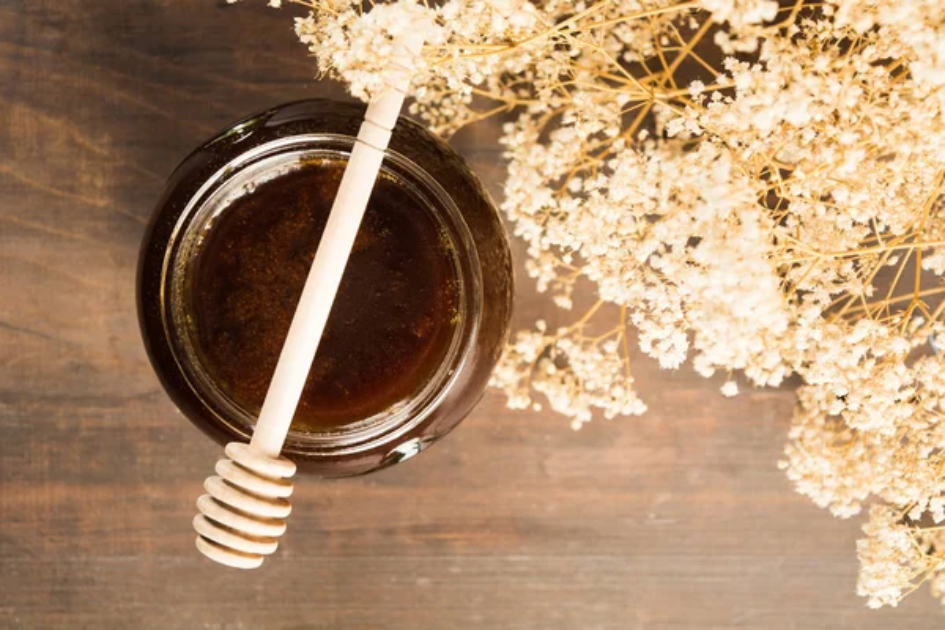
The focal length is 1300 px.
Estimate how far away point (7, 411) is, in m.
0.434
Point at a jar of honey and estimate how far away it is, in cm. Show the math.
Location: (377, 309)
Endpoints: (150, 227), (500, 347)
Span in pixels = sqrt((500 - 150)^2 + (347 - 227)^2) = 370 px
Real span ≈ 10.2 cm
Distance = focal length * real span / span in pixels = 1300 * 10.2 / 370 = 35.8 cm
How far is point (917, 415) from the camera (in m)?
0.367
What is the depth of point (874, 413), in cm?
34.8
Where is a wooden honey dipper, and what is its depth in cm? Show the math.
Location: (260, 463)
Endpoints: (222, 563), (421, 19)
Span in pixels = sqrt((421 - 222)^2 + (563 - 19)^2) = 579 px
Real span ≈ 14.8 cm
Distance = focal length * real span / span in pixels = 1300 * 14.8 / 579 = 33.2 cm
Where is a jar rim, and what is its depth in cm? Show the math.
Location: (277, 166)
Endpoints: (189, 200), (454, 383)
Span in pixels = sqrt((454 - 189)^2 + (383 - 200)^2) = 322 px
Real span ≈ 8.9 cm
Distance = focal length * real span / span in pixels = 1300 * 8.9 / 322 = 35.9 cm
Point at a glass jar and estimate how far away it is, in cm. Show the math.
Location: (263, 164)
Endpoints: (156, 214), (500, 347)
Span in pixels = sqrt((500 - 156)^2 + (347 - 214)^2) = 369 px
Real span ≈ 10.2 cm
Distance = focal length * real span / span in pixels = 1300 * 10.2 / 369 = 35.9 cm
